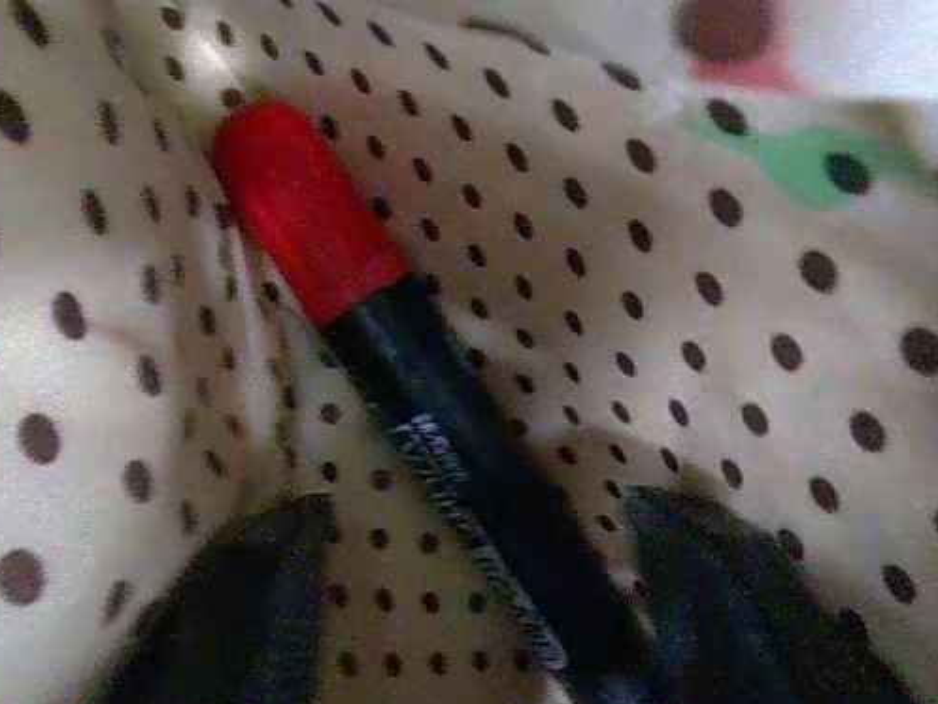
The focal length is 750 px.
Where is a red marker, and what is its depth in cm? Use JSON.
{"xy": [419, 406], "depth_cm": 10.9}
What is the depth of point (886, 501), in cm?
7.7
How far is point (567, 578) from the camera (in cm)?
11.3
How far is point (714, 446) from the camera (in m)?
0.097
